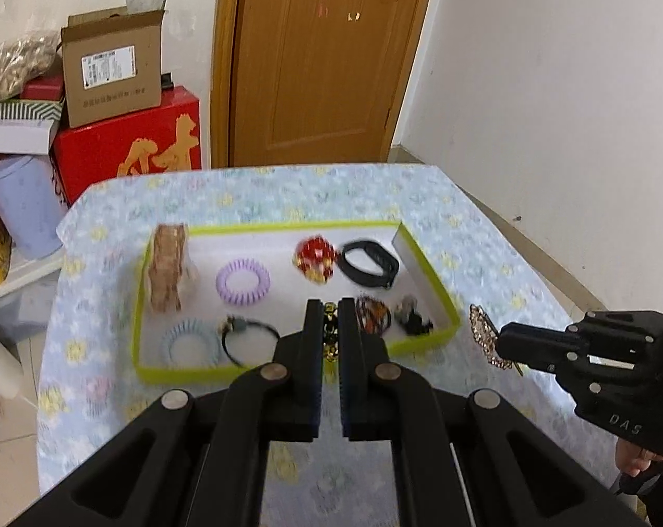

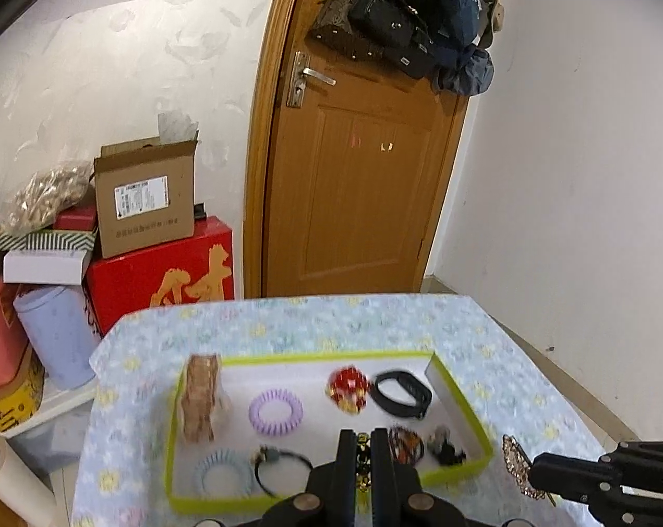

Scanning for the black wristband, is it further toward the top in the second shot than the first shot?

no

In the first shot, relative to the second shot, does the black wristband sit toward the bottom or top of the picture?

top

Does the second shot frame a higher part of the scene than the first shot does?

yes

